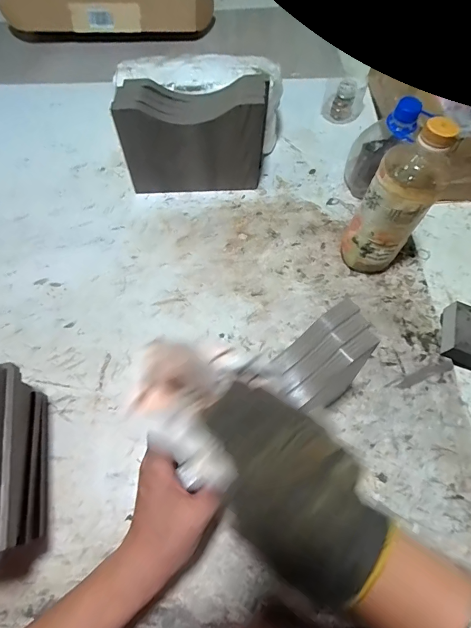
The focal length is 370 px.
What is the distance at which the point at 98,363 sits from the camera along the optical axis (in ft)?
1.47

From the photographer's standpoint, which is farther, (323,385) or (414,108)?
(414,108)

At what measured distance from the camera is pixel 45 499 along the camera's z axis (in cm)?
37.6

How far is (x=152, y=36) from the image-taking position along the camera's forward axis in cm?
78.1

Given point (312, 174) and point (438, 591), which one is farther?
point (312, 174)

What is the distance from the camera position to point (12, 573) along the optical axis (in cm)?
35.3

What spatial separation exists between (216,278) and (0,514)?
341 mm

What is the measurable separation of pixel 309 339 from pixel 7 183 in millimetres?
543

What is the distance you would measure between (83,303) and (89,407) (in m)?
0.14

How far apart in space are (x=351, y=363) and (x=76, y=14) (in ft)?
2.83

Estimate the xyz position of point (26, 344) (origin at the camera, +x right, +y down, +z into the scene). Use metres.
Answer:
(-0.270, 0.039, 0.460)

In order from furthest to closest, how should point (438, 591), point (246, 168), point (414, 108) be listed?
point (246, 168) > point (414, 108) > point (438, 591)

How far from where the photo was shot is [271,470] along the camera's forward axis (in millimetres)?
213

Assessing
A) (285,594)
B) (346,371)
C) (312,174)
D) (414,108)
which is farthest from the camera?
(312,174)

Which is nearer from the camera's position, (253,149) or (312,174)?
(253,149)

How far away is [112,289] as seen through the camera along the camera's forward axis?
494 millimetres

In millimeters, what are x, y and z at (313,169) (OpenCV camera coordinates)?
(127, -241, 608)

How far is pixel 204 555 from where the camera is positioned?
1.194 feet

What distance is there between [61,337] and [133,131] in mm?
287

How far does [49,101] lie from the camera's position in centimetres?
66.5

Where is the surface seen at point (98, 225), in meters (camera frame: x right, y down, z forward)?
(-0.210, -0.135, 0.546)

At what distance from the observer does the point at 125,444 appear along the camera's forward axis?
404 millimetres

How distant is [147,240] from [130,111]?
0.17m
